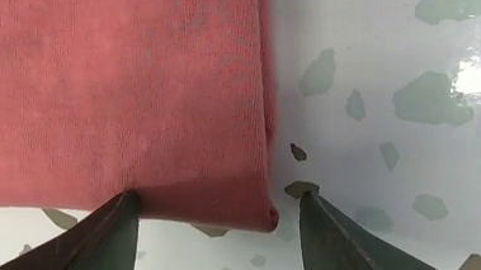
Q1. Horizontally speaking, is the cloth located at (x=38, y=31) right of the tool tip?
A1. No

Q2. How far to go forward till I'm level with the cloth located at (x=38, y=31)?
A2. 31 millimeters

